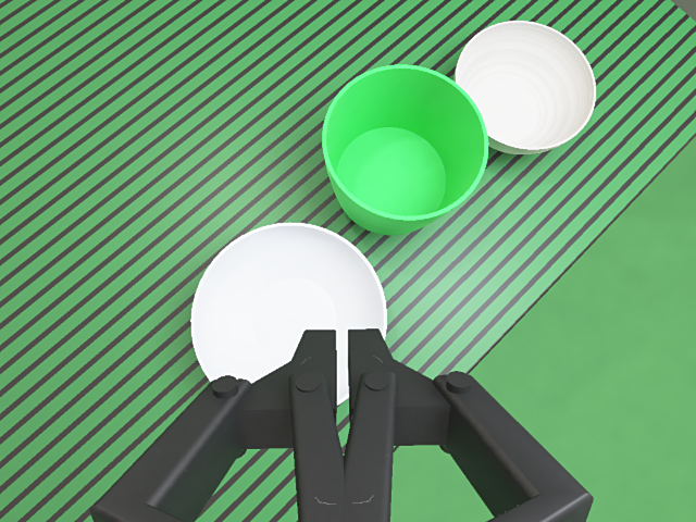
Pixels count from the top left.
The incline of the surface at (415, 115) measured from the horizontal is 82 degrees.
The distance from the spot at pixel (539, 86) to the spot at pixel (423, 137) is 118 mm.
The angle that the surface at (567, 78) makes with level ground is 61 degrees.
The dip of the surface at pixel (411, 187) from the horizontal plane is 0 degrees.
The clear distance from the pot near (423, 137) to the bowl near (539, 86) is 12 mm.
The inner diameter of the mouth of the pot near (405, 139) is 109 mm.
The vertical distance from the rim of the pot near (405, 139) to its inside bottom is 70 mm.
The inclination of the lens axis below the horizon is 79 degrees.
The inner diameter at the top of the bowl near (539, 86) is 111 mm.
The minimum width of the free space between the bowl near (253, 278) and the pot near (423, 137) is 20 mm.
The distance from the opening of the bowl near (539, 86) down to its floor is 41 mm.
